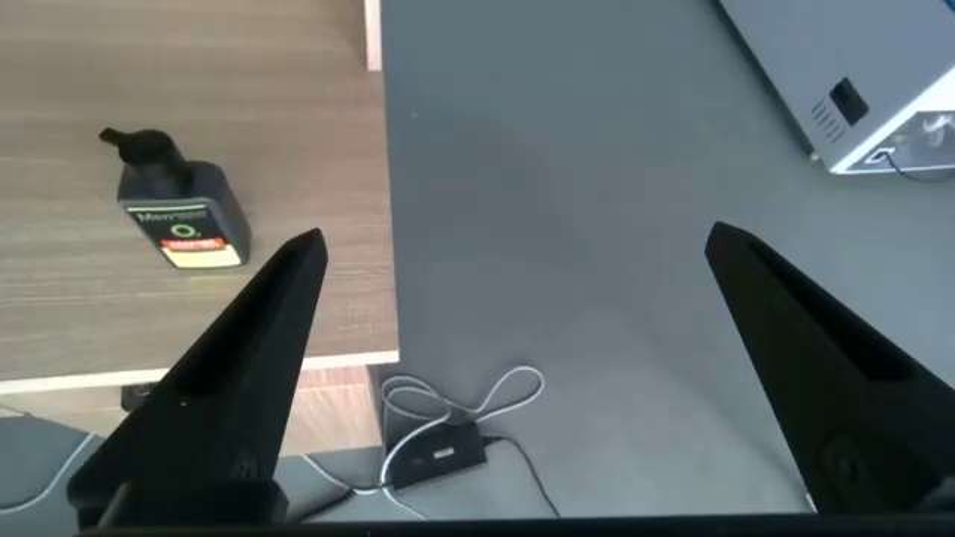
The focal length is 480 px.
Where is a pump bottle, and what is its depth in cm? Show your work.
Pixel: (175, 212)
Opposite edges: (139, 227), (212, 164)
Span in the image = sqrt((212 - 139)**2 + (227 - 164)**2) = 96 px
True span ~ 7.1 cm
Depth = focal length * true span / span in the image = 480 * 7.1 / 96 = 35.5 cm
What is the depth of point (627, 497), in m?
1.076
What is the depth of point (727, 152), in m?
1.554
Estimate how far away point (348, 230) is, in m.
0.455
